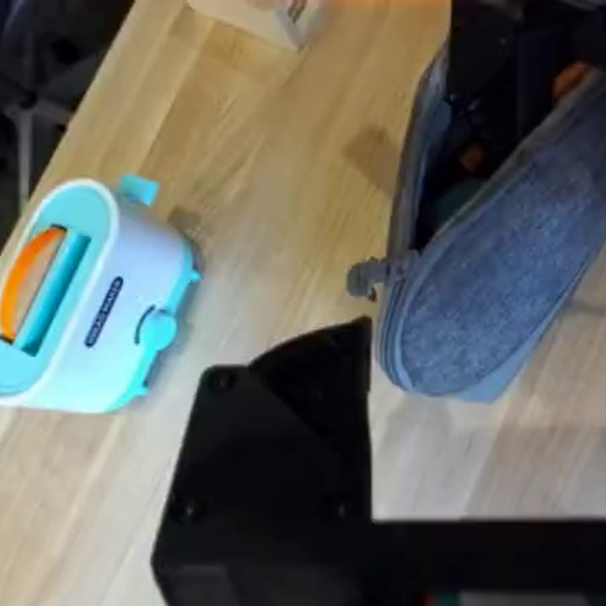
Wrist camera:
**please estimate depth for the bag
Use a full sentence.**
From the lens, the bag is about 0.271 m away.

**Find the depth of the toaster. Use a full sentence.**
The range from the camera to the toaster is 0.340 m.

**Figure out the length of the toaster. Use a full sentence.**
The estimate for the length of the toaster is 0.147 m.

